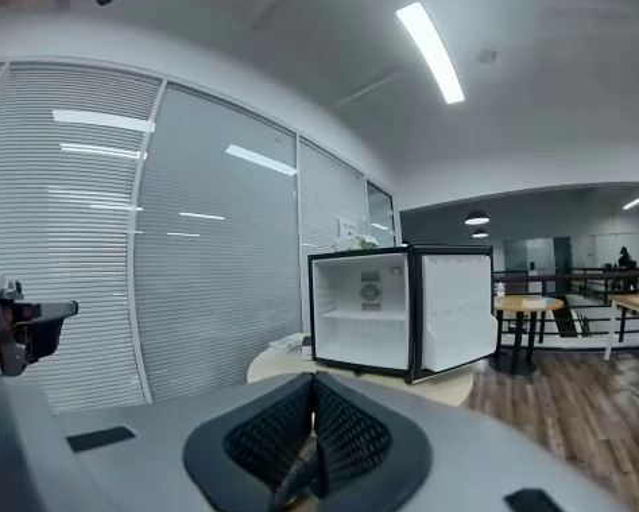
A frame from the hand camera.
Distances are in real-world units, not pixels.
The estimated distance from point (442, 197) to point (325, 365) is 3030 millimeters.
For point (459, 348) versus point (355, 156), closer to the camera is point (459, 348).
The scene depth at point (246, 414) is 58 millimeters.
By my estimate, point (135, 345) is 720 millimeters from the camera.
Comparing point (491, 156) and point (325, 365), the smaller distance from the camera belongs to point (325, 365).
